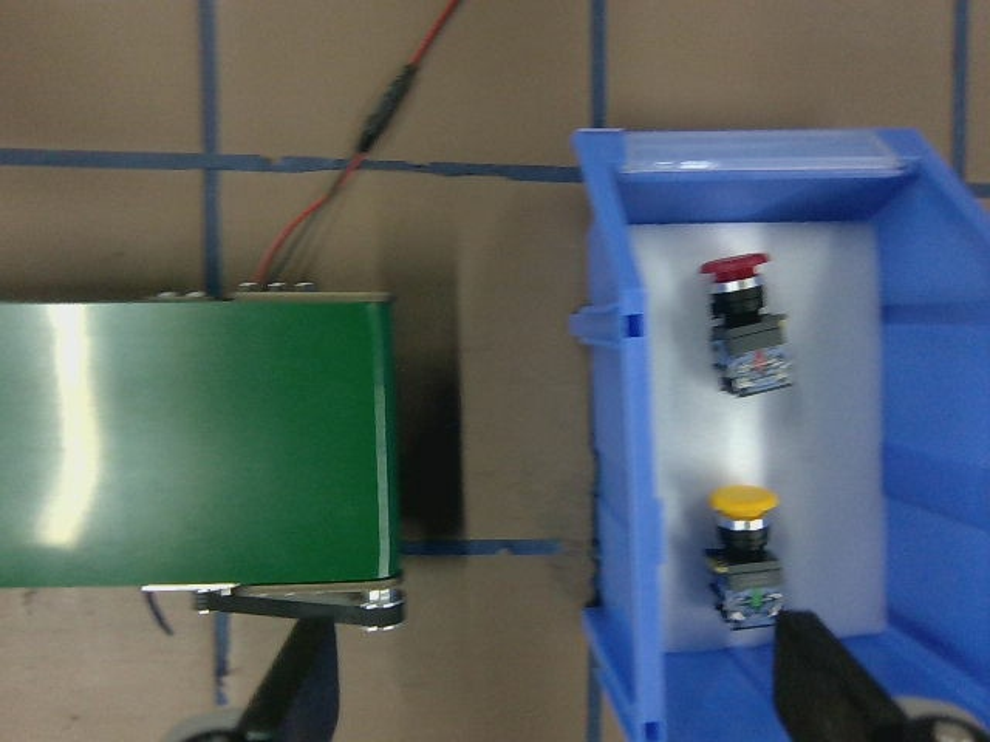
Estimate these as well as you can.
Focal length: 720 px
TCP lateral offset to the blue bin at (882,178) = 20.3 centimetres to the right.
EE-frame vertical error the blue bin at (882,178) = 13.8 centimetres up.
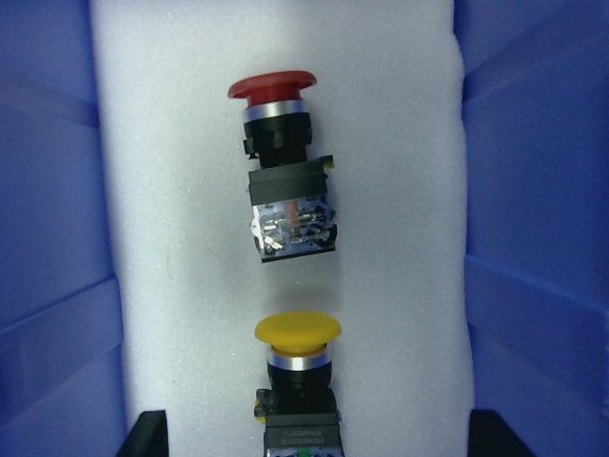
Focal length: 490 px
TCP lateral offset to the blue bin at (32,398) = 9.9 centimetres to the left.
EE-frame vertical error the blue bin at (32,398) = 0.3 centimetres up.
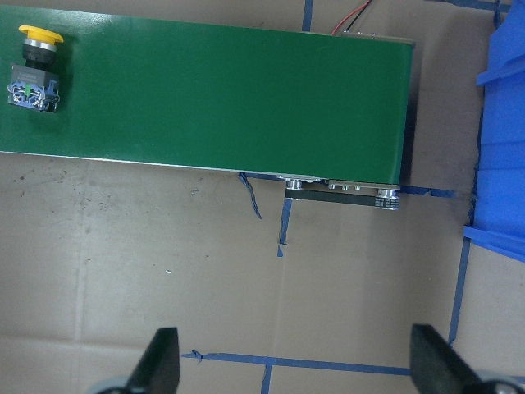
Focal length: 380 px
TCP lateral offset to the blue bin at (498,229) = 25.4 centimetres to the right.
